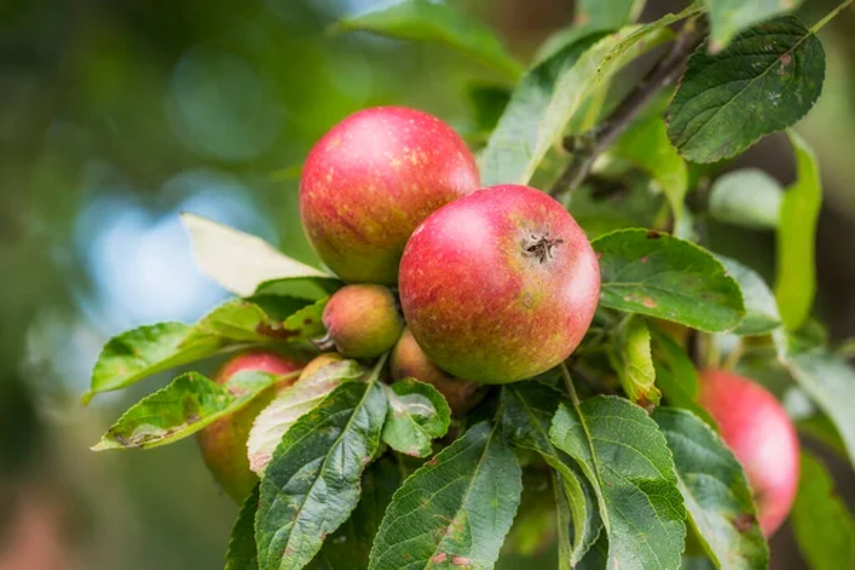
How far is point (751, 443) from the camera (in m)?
1.13
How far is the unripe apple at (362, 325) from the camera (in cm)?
106.9
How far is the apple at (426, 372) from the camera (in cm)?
106.8
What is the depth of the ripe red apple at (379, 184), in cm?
106.9
